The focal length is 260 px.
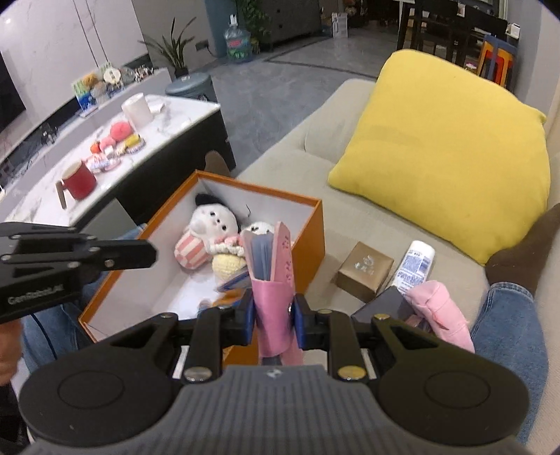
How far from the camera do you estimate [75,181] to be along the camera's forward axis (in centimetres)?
56.8

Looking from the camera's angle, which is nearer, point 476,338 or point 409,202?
point 476,338

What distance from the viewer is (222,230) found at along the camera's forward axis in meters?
0.39

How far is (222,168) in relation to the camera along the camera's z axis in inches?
21.91

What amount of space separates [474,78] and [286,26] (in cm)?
302.9

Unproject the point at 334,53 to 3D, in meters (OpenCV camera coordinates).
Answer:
(0.625, -1.939, 2.250)

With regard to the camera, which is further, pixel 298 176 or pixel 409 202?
pixel 298 176

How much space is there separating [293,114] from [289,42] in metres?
2.17

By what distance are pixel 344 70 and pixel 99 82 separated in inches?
81.28

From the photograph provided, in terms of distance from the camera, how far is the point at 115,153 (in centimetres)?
70.5

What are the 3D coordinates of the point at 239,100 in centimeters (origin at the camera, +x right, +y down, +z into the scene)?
(-26.4, -98.7, 172.5)

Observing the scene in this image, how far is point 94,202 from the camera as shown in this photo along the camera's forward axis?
2.005 feet

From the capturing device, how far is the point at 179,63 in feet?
6.19

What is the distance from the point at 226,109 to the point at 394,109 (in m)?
1.54

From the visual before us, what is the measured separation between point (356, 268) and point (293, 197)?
121 mm

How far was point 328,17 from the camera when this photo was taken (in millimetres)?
2724

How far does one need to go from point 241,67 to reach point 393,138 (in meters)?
2.50

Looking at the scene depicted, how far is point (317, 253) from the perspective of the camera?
1.145ft

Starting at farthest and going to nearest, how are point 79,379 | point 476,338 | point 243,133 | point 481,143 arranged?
point 243,133, point 481,143, point 476,338, point 79,379

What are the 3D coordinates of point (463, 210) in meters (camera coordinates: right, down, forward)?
(0.293, -0.040, 0.332)

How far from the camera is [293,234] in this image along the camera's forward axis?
37.9 cm

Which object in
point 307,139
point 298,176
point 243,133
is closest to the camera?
point 298,176

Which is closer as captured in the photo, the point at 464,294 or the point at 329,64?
the point at 464,294
